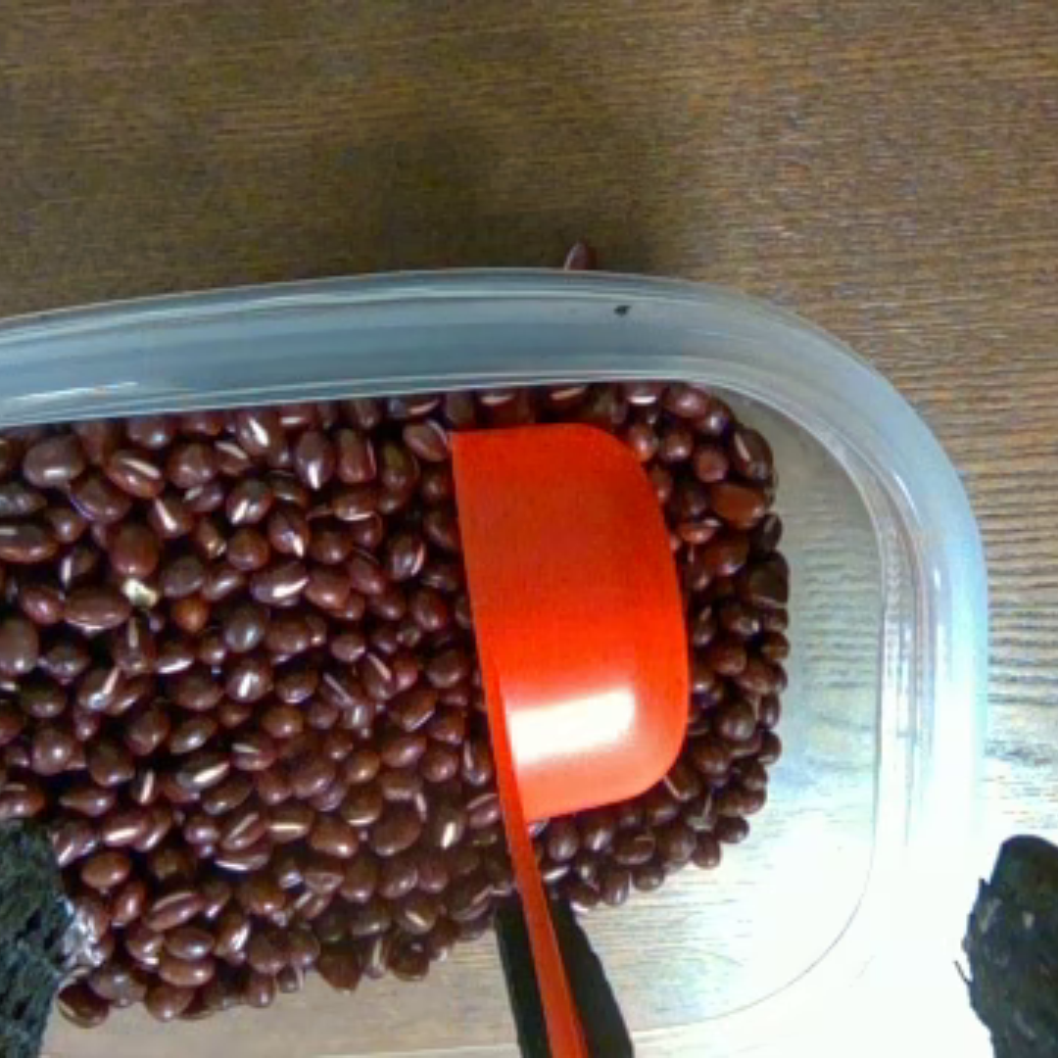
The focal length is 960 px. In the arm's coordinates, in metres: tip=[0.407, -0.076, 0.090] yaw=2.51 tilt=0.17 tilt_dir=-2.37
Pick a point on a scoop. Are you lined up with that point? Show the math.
Scoop: pixel (571, 571)
Where the gripper would land: (525, 729)
Error right in the image ≈ 0.006 m
Error up in the image ≈ 0.019 m
Image right, in the arm's axes = (cos(yaw), sin(yaw)) = (cos(2.51), sin(2.51)) = (-0.807, 0.590)
Image up, in the arm's axes = (-sin(yaw), cos(yaw)) = (-0.590, -0.807)
Move = error right · image right + error up · image up = 0.006 · (-0.807, 0.590) + 0.019 · (-0.590, -0.807) = (-0.016, -0.012) m
Goal = tip + move = (0.407, -0.076) + (-0.016, -0.012) = (0.391, -0.088) m
Distance to move = √((-0.016)² + (-0.012)²) = 0.02000 m
Lined up (within 0.02 m)? 0.02000 ≥ 0.02, so no
